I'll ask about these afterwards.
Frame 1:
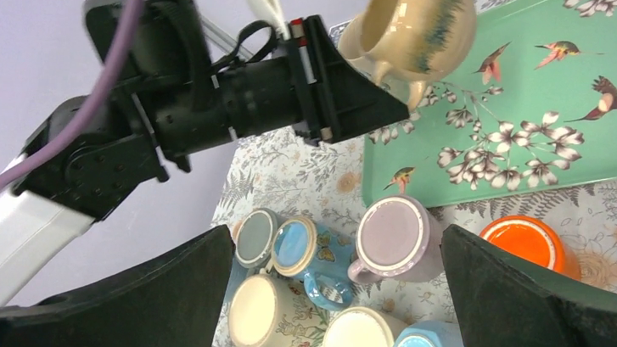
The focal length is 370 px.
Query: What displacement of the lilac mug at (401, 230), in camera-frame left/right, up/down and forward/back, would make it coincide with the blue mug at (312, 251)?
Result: 10.7 centimetres left, then 3.2 centimetres down, then 3.8 centimetres forward
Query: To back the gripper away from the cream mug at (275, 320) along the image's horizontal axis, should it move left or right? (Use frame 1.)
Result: Right
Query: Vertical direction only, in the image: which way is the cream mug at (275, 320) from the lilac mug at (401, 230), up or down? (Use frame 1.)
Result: Down
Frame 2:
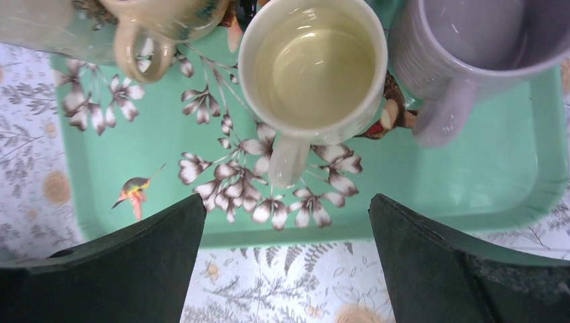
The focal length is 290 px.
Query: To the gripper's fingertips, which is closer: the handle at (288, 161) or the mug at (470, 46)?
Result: The handle
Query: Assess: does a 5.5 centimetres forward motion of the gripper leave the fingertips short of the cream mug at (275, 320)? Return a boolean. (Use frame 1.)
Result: True
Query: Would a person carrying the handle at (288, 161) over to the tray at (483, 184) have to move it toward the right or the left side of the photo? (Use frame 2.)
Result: Right
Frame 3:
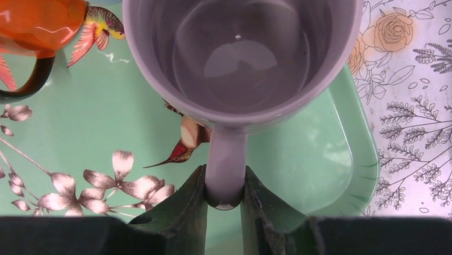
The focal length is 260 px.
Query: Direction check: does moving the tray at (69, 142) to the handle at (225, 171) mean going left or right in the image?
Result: Right
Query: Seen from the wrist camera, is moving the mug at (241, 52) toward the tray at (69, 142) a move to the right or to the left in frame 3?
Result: Left
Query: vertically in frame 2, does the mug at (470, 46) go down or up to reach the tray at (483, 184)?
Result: Down
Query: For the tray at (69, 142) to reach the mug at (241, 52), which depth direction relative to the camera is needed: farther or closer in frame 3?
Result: Closer
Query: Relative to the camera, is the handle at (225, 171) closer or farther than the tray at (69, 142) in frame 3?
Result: Closer
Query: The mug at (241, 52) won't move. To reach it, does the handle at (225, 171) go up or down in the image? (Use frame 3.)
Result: Up
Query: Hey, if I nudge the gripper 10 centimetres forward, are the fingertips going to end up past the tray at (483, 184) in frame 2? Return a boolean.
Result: True
